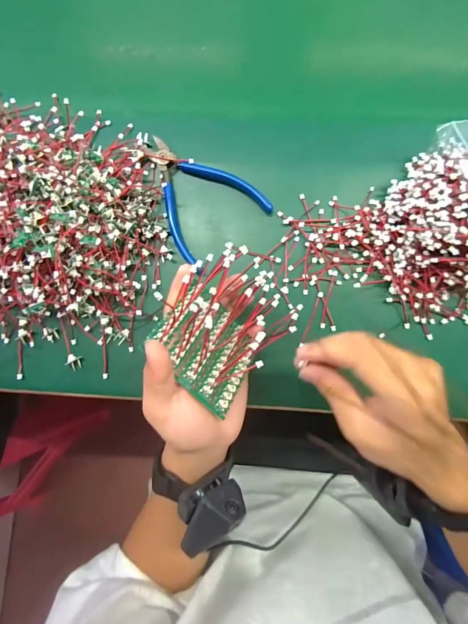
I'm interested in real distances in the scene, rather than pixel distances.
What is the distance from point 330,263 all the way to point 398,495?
0.20 m

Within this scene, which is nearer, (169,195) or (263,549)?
(169,195)

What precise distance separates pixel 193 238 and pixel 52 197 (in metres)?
0.13

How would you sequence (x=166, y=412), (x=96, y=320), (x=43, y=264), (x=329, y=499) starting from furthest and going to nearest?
(x=329, y=499)
(x=96, y=320)
(x=43, y=264)
(x=166, y=412)

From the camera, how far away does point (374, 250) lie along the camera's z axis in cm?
31.0

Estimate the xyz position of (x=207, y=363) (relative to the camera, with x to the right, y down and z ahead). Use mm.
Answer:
(-21, 42, 264)

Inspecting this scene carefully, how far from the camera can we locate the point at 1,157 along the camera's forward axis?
299 millimetres

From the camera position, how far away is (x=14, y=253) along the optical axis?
30.0 cm

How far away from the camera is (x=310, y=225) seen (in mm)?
324

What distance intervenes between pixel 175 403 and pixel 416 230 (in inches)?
10.17

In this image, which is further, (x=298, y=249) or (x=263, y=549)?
(x=263, y=549)

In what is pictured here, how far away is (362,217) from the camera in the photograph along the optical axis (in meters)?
0.31

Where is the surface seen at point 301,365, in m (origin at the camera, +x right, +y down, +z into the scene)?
(0.048, 0.038, 0.230)

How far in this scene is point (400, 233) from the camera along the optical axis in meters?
0.30

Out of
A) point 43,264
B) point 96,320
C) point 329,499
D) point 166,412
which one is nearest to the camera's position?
point 166,412

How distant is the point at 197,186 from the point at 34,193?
0.507 feet

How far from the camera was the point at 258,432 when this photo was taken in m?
0.47

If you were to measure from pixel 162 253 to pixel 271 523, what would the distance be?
330 mm

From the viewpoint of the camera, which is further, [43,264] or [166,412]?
[43,264]

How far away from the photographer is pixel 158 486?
0.989 ft

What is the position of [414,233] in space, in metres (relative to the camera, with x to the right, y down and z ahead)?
(0.166, -0.072, 0.295)

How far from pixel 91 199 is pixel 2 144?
100 millimetres

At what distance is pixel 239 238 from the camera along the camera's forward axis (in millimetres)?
332
